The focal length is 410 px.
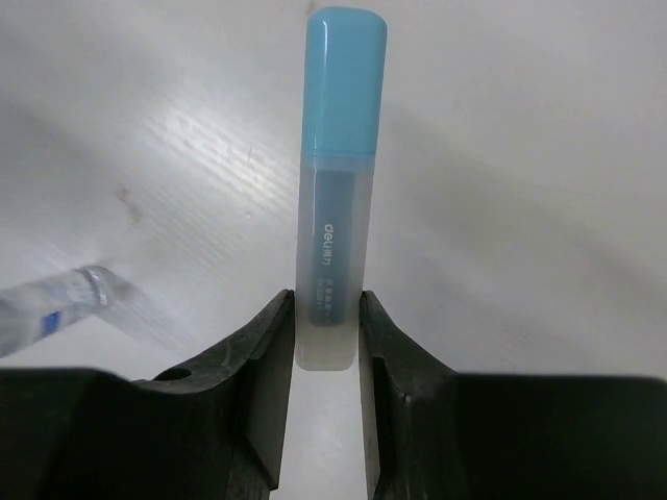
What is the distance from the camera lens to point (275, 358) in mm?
100

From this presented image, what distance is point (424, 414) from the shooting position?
0.141ft

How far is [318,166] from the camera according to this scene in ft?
0.402

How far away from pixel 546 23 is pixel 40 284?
313 mm

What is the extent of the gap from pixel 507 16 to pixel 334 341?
0.693 feet

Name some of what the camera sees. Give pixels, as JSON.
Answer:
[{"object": "light-blue-capped clear tube", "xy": [334, 186]}]

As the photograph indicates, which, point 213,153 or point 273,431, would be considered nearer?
point 273,431

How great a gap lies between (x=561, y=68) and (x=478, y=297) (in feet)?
0.471

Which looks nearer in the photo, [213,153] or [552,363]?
[213,153]

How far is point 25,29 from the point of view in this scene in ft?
0.765

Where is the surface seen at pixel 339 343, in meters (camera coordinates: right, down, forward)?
(-0.001, 0.033, 0.141)

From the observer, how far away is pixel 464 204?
0.815ft

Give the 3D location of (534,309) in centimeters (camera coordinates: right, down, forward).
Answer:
(12.2, 4.0, 25.9)

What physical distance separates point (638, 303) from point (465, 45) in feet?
0.637

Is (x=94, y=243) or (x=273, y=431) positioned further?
(x=94, y=243)

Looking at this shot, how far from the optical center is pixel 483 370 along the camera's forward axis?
0.871 ft

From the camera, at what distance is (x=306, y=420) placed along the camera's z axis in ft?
0.889

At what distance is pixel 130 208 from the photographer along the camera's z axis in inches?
9.82
